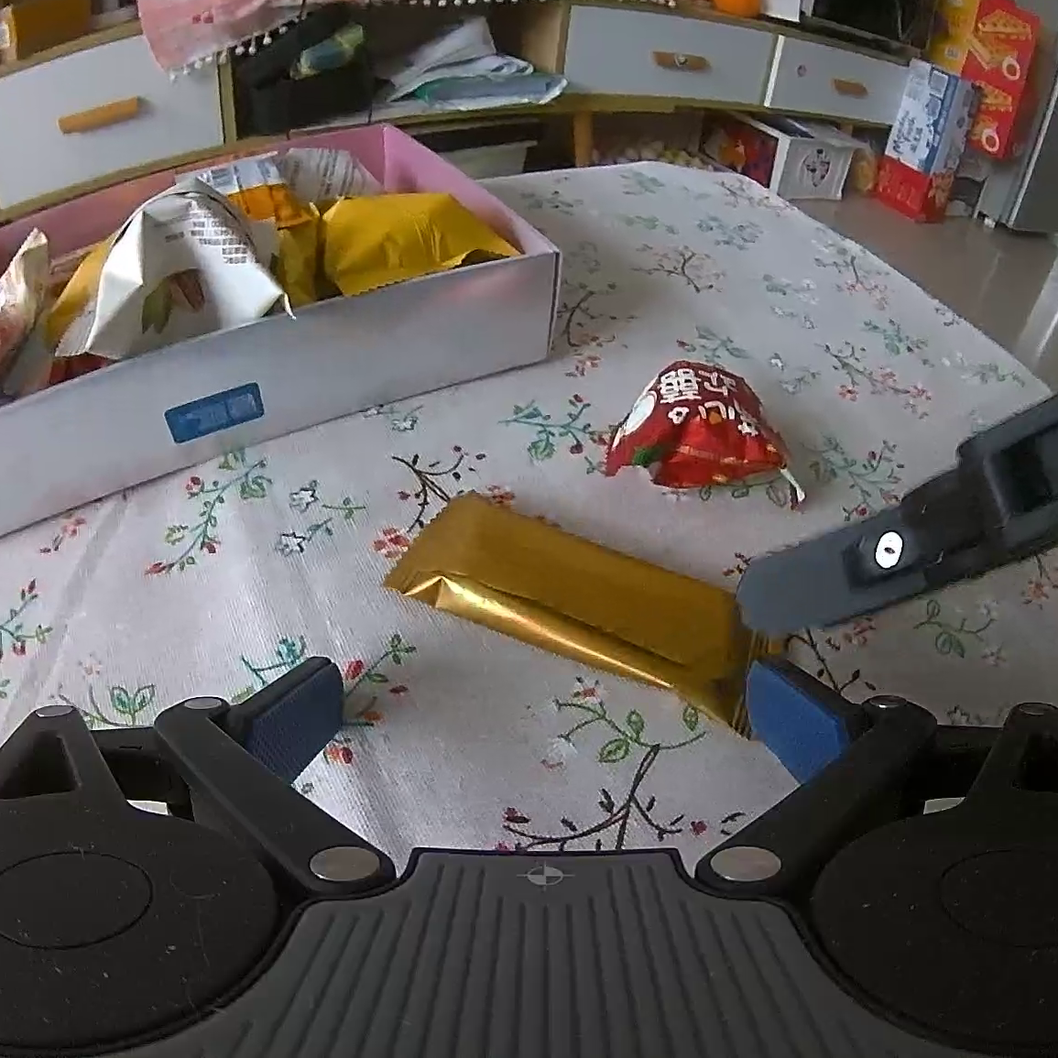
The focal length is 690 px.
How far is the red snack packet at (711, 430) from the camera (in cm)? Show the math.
Physical size ≈ 3.7 cm
Edges: (703, 486), (721, 368)
Apparent size = sqrt((721 - 703)^2 + (486 - 368)^2) = 119 px
Depth = focal length * physical size / apparent size = 690 * 3.7 / 119 = 21.5 cm
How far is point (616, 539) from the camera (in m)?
0.198
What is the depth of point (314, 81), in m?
0.795
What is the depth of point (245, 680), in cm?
15.5
